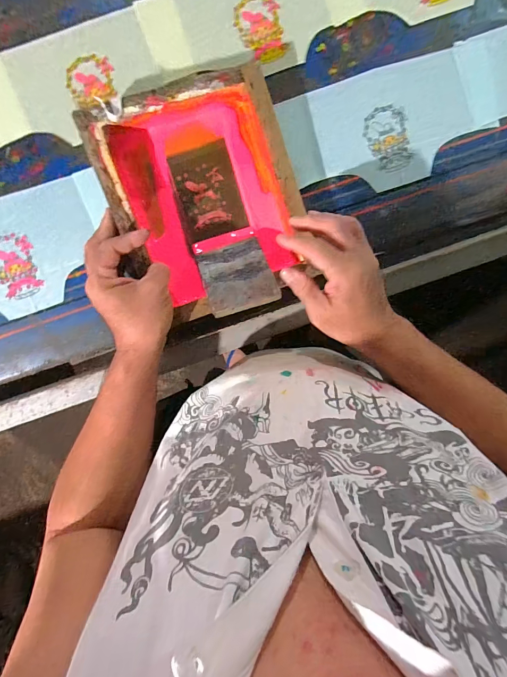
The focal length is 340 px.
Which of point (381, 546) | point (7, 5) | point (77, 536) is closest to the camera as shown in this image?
point (381, 546)

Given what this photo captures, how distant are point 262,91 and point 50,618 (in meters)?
0.562

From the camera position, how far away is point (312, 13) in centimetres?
44.5

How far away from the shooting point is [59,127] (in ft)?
1.409

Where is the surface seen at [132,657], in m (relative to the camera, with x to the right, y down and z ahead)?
(-0.069, 0.180, 0.189)

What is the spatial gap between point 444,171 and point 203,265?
0.363 metres

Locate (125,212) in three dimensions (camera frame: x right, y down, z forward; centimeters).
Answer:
(-15.3, -15.0, 39.6)

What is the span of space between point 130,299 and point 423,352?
0.321 meters

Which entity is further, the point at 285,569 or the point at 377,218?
the point at 377,218

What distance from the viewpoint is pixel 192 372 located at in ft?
1.886

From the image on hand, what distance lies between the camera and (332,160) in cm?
46.3

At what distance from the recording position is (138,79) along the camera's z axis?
1.414 feet

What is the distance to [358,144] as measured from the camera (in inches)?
18.33

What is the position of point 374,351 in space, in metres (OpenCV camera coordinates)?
(0.131, 0.014, 0.370)

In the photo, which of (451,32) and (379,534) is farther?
(451,32)

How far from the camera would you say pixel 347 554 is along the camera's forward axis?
0.705ft

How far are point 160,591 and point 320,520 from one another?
0.380ft

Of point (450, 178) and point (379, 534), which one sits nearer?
point (379, 534)

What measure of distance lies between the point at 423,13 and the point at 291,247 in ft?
1.276

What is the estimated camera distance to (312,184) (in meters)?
0.459

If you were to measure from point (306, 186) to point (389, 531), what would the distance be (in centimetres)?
40.6

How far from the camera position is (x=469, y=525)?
0.719 feet

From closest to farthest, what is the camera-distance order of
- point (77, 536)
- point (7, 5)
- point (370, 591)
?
1. point (370, 591)
2. point (77, 536)
3. point (7, 5)
